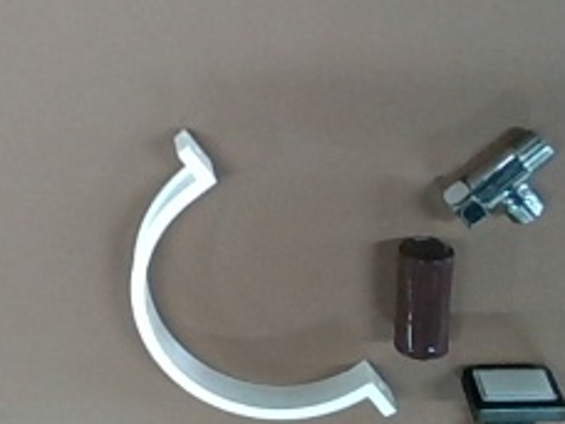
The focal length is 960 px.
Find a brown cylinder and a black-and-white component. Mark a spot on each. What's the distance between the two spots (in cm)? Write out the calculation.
Brown cylinder: pixel (424, 296), depth ~ 51.2 cm
Black-and-white component: pixel (514, 397), depth ~ 52.9 cm
Difference in the image plane ~ 8.0 cm
Depth difference = 52.9 - 51.2 = 1.7 cm
Total distance = sqrt(difference in the image plane**2 + depth difference**2) = sqrt(8.0**2 + 1.7**2) = 8.2 cm
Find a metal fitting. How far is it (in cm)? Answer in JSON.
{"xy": [496, 179], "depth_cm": 49.4}
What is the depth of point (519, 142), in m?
0.498
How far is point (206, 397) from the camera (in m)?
0.541
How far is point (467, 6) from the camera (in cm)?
48.3
